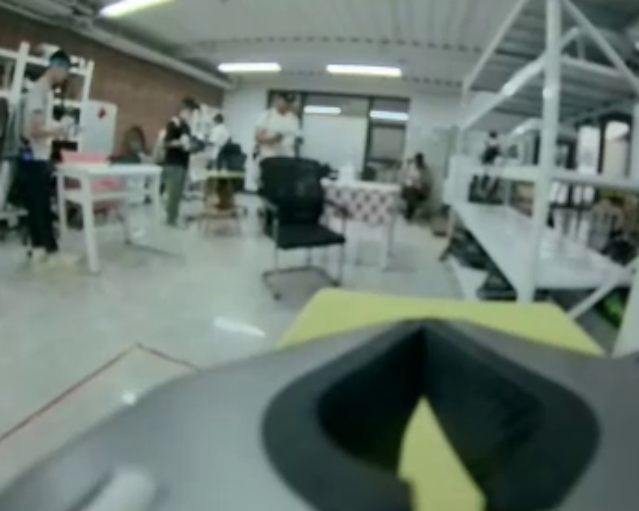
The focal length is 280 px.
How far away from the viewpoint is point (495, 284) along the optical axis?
4.685ft

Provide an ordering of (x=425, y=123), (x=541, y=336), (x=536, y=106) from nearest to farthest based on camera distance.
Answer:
(x=541, y=336), (x=536, y=106), (x=425, y=123)

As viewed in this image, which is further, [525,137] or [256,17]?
[256,17]

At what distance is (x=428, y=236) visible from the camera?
356.3 centimetres

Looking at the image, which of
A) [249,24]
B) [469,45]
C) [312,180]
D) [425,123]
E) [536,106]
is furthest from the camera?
[425,123]

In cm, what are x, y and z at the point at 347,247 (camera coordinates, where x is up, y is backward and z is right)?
(8.5, -309.0, 29.4)

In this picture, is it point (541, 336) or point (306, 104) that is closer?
point (541, 336)

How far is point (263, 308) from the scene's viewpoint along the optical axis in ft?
6.50

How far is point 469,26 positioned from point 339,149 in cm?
297.4

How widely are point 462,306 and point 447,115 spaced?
458.3 cm

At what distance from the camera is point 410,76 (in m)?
4.02

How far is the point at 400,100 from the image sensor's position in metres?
4.20

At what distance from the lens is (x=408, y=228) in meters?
3.90

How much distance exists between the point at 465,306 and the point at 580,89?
42.73 inches

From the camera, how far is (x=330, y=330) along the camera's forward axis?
0.58 metres

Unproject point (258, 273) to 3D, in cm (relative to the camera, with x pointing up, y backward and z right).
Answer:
(-15.1, -248.5, -50.9)

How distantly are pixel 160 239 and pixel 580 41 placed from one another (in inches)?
147.07

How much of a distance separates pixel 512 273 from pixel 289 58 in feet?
16.04

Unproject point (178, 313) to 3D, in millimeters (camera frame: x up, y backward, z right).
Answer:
(-383, -1846, -888)

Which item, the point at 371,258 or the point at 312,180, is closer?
the point at 312,180

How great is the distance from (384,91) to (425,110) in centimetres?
81.2

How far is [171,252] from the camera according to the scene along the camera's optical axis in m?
2.76

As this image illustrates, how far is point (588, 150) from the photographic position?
379.8 centimetres
